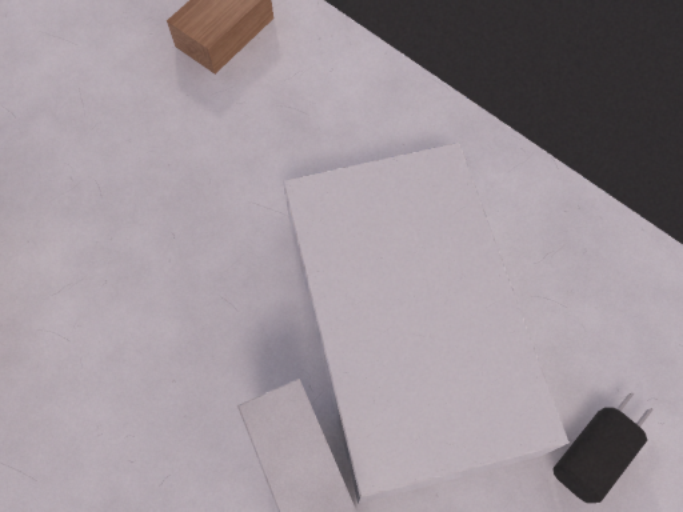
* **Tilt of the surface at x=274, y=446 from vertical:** 90°
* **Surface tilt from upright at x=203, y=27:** 90°
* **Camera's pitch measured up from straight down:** 23°
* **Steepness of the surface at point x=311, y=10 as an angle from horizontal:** 0°
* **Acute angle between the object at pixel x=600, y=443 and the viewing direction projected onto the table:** 44°
